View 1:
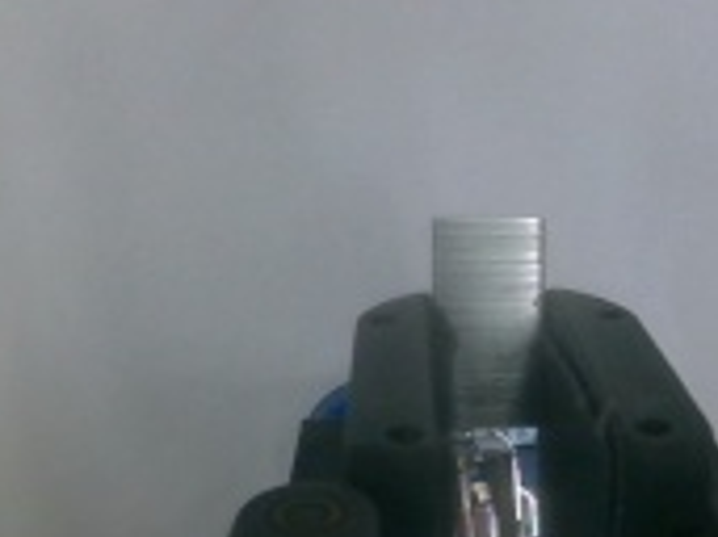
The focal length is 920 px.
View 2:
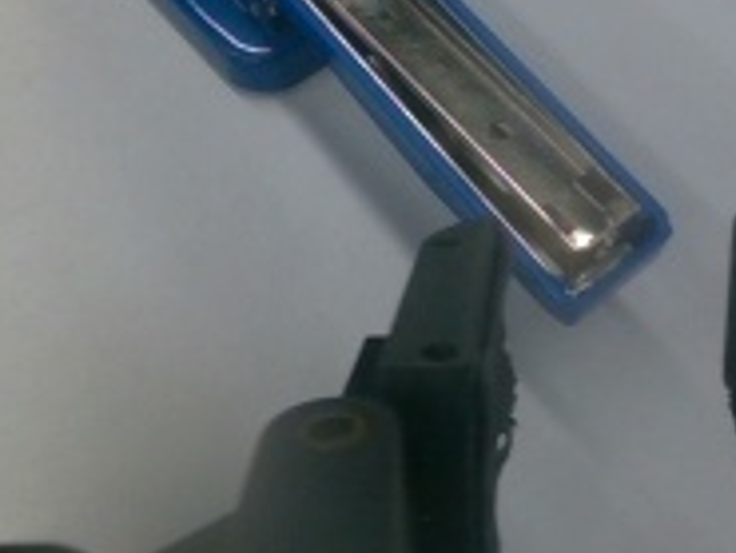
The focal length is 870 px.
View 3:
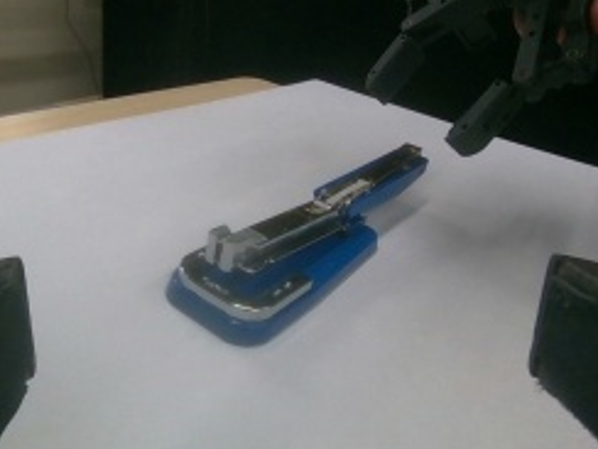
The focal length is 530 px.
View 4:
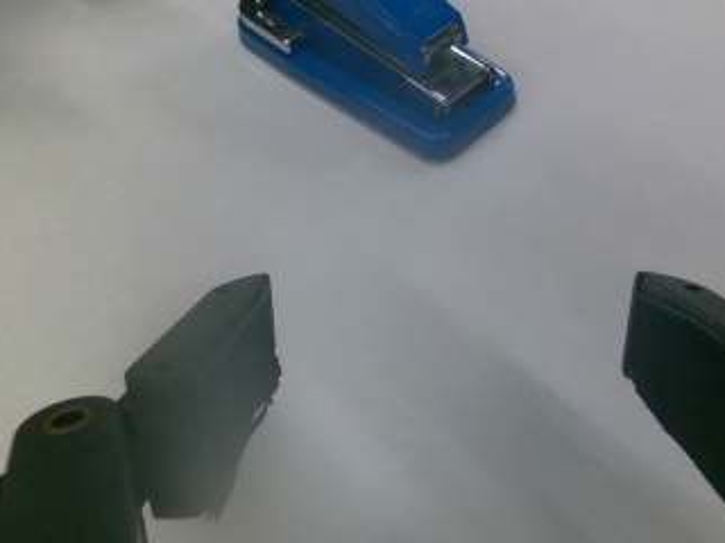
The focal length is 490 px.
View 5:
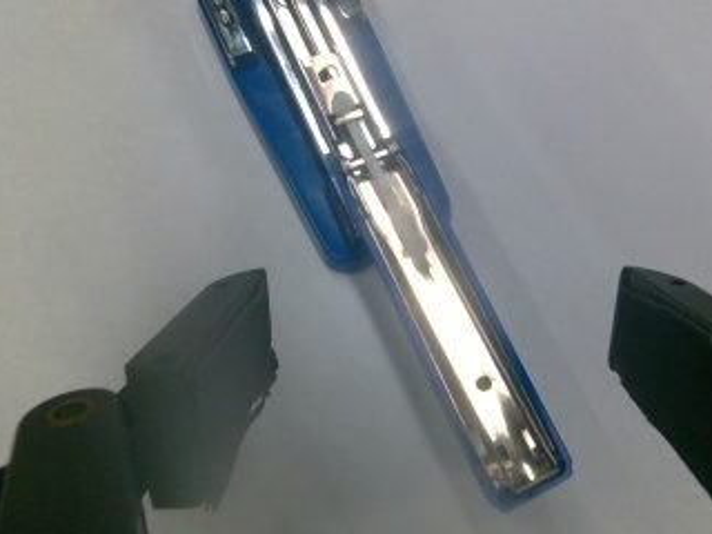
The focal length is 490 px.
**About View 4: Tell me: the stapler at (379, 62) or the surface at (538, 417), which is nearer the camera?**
the surface at (538, 417)

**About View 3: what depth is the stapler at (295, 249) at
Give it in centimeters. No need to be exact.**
approximately 26 centimeters

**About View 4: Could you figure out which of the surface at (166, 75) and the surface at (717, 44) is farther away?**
the surface at (166, 75)

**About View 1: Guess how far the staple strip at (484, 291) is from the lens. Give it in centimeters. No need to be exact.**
approximately 10 centimeters

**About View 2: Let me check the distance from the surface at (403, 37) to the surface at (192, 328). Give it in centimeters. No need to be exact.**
approximately 7 centimeters

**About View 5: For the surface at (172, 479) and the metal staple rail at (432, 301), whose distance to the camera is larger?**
the metal staple rail at (432, 301)

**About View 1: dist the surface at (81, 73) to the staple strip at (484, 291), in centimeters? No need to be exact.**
approximately 12 centimeters

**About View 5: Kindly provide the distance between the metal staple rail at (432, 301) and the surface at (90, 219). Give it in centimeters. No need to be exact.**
approximately 13 centimeters

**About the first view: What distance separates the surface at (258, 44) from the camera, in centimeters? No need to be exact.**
approximately 19 centimeters

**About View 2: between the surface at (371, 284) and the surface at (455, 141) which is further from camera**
the surface at (371, 284)

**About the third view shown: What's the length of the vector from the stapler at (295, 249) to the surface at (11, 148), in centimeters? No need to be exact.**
approximately 22 centimeters

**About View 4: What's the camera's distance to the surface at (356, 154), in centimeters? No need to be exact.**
approximately 19 centimeters

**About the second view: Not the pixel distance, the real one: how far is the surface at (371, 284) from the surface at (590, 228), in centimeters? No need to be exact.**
approximately 5 centimeters

